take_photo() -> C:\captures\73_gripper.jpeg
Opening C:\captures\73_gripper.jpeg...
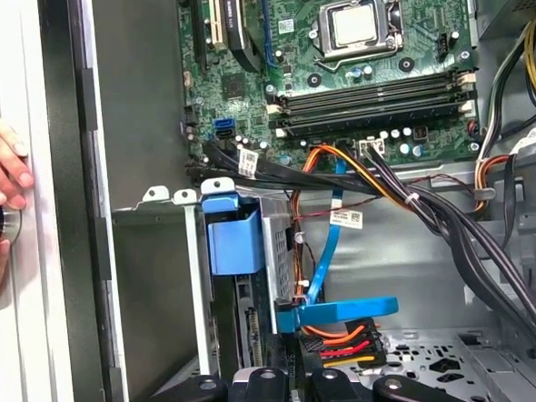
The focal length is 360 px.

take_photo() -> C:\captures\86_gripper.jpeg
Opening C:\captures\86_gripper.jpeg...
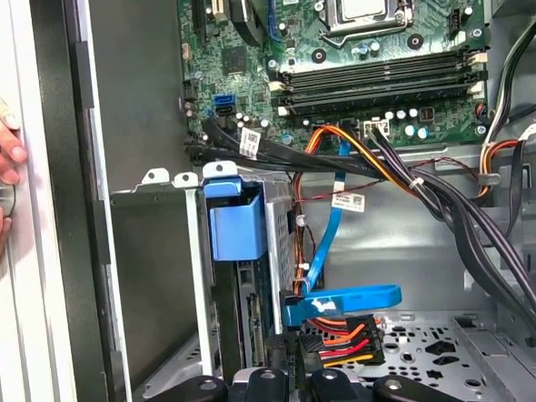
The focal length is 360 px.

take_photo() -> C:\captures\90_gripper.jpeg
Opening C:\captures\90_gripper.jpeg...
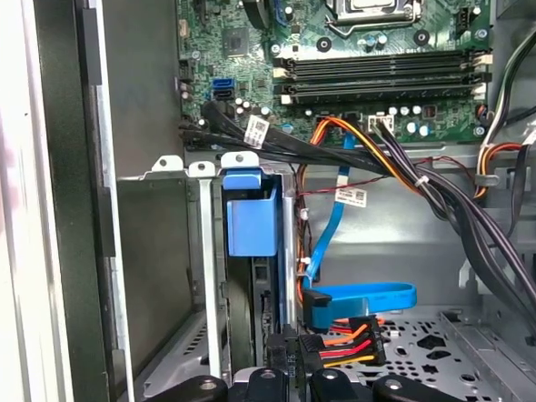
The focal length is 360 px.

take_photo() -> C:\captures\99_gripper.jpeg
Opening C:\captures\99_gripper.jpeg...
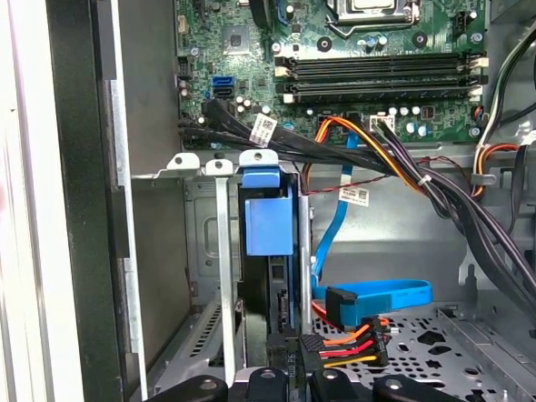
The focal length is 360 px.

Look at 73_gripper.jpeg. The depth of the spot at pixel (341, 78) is 307mm.
